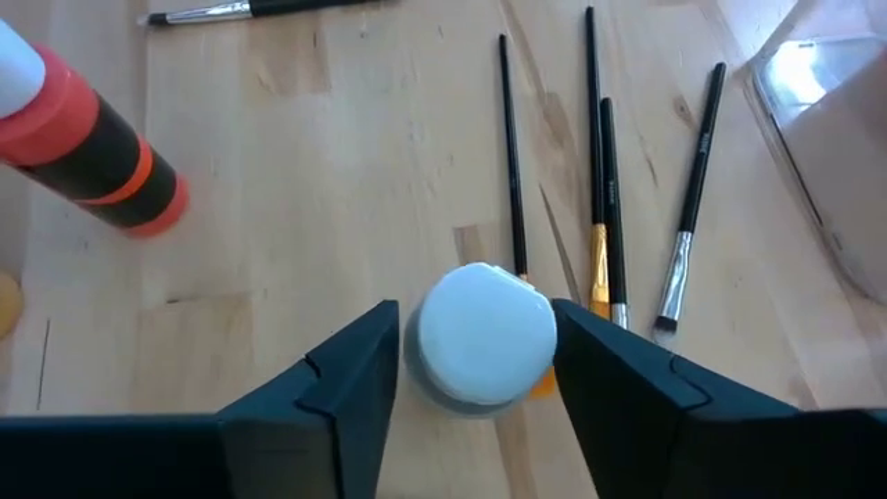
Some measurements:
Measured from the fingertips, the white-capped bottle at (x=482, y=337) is 1.0 inches away.
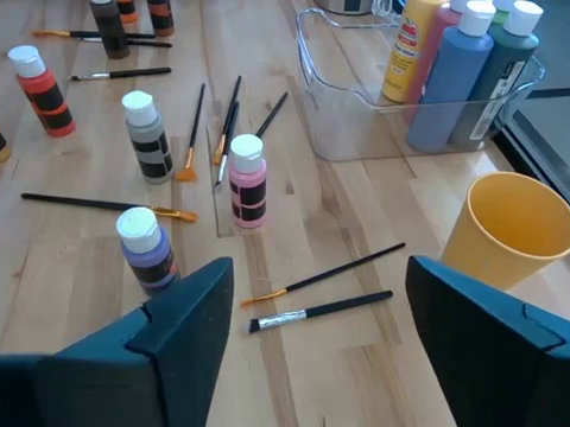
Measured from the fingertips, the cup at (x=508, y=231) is 11.4 inches away.
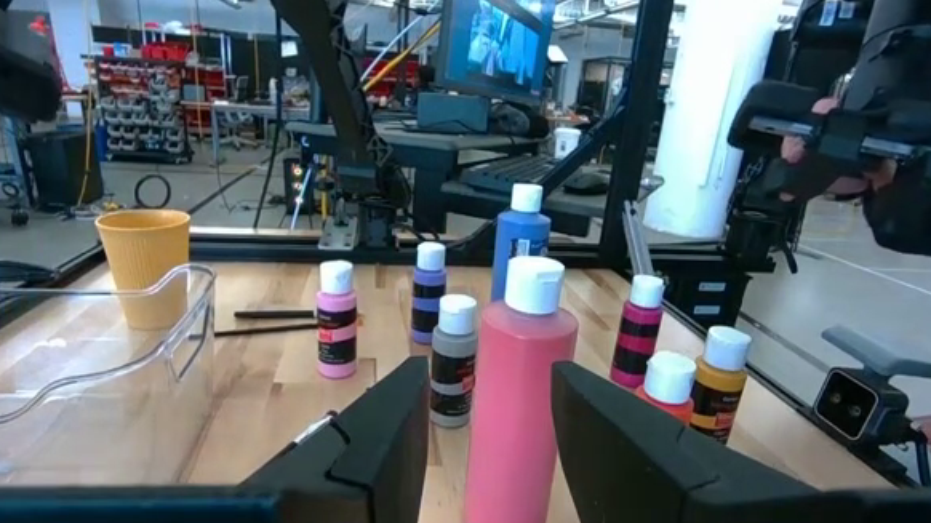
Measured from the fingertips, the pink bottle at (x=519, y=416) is 6.7 inches away.
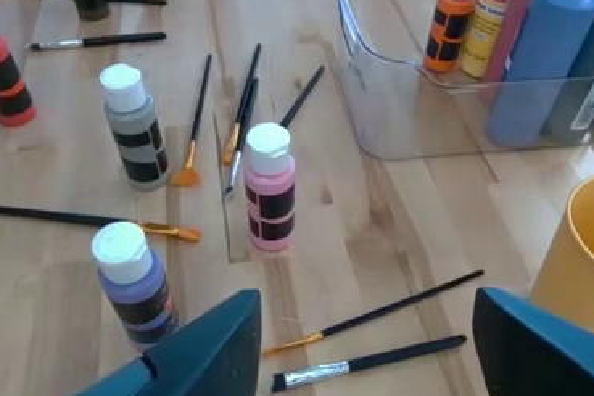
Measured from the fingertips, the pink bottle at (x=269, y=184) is 9.2 inches away.
